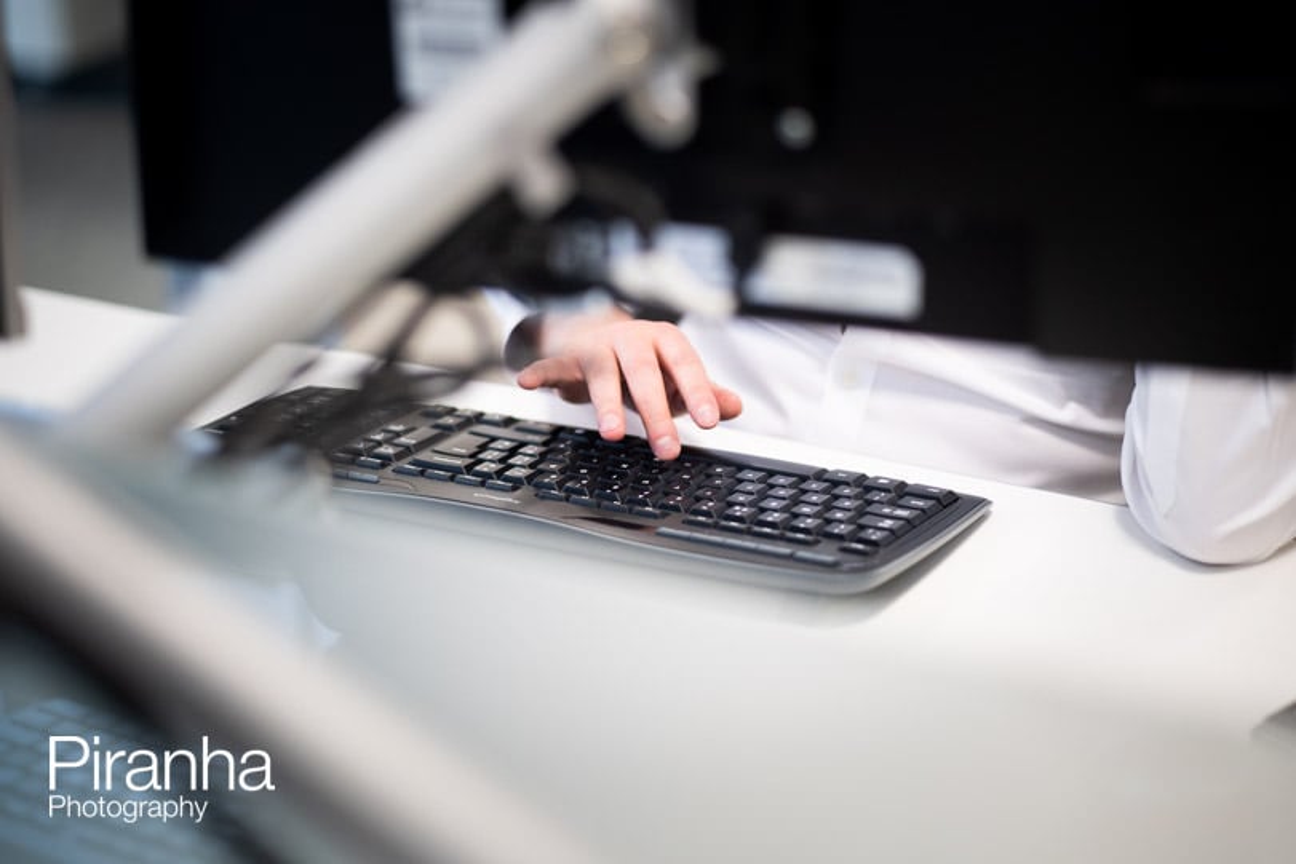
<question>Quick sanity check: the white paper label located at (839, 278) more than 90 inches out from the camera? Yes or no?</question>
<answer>No.</answer>
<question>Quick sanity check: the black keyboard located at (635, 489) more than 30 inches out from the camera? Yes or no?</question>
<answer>Yes.</answer>
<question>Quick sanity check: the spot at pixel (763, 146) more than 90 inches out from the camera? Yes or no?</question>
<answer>No.</answer>
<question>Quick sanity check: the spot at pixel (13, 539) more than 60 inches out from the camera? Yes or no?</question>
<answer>No.</answer>
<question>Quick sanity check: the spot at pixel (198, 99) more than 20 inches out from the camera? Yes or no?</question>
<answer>Yes.</answer>
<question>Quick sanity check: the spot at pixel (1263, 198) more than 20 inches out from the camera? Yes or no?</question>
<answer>Yes.</answer>
